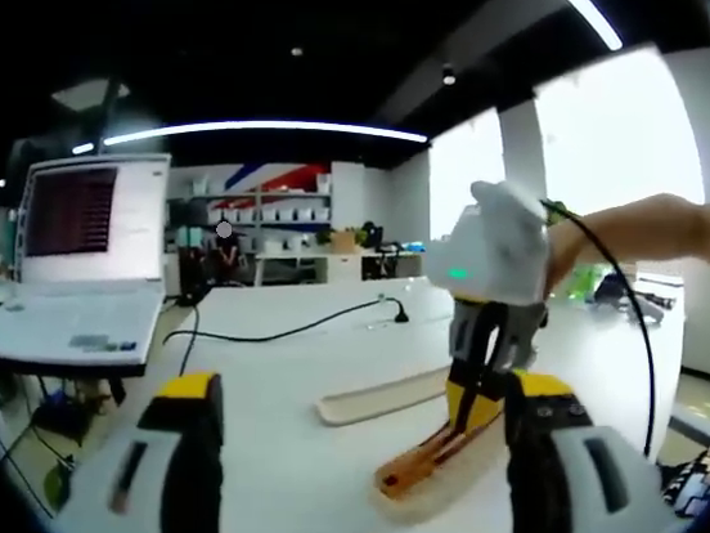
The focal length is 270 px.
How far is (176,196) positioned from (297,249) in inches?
113.55

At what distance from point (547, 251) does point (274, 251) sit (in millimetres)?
3075

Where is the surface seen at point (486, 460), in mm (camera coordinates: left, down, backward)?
(-119, 181, -180)

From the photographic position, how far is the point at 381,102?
3.045 m

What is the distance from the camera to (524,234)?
0.122 metres

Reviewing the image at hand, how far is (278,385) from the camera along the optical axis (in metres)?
0.342

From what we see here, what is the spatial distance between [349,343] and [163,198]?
427 millimetres

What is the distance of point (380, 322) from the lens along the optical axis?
62.7 cm

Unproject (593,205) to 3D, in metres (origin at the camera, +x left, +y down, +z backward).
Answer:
(-2.118, -0.528, -1.654)

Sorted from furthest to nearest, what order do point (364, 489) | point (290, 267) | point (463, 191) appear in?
point (290, 267), point (463, 191), point (364, 489)

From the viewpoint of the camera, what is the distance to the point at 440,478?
0.558 feet

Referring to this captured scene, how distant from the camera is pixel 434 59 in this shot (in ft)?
6.589

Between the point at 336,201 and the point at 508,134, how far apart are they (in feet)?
10.622

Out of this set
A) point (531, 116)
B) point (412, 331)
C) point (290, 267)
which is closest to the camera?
point (412, 331)

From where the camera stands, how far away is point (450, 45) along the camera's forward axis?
1.748 m

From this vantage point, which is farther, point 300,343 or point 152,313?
point 300,343

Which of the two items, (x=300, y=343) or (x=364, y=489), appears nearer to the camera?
(x=364, y=489)

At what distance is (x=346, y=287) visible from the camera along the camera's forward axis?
105.0cm

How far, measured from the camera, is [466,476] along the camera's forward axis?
0.166 m

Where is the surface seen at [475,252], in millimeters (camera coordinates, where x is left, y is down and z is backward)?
(-67, -7, -140)

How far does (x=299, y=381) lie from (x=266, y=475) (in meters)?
0.179

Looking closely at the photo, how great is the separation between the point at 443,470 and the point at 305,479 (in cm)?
12.0

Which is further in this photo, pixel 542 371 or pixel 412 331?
pixel 412 331
